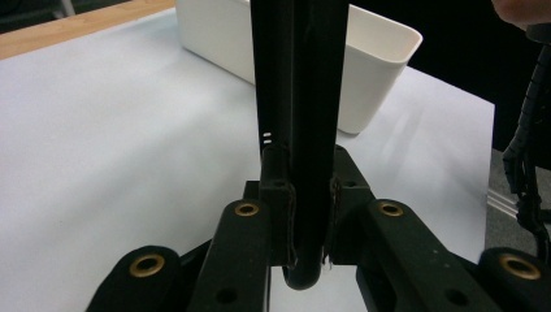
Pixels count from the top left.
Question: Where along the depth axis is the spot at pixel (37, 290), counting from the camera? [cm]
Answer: 16.6 cm.

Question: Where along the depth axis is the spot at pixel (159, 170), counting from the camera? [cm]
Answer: 23.7 cm.

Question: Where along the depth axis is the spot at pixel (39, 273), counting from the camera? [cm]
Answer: 17.2 cm.

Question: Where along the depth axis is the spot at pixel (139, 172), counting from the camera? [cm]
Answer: 23.3 cm.

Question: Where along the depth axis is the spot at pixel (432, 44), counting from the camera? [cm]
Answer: 63.5 cm.

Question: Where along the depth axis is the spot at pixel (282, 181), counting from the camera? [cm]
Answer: 7.9 cm.

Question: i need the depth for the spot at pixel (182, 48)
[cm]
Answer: 37.4 cm.

